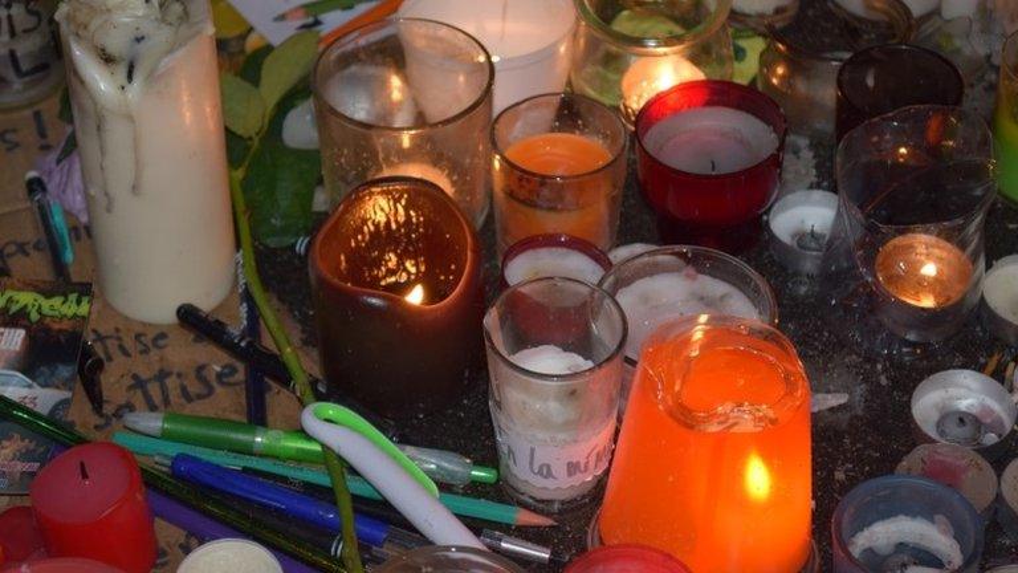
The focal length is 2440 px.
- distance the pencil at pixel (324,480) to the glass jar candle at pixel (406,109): 17.7 cm
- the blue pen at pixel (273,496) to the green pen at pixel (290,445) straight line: 2.1 cm
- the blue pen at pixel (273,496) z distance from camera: 88.7 cm
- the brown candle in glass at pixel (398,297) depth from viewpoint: 87.9 cm
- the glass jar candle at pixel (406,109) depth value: 99.6 cm
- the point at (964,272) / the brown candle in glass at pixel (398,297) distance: 21.9 cm
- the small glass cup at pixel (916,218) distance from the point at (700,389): 16.7 cm
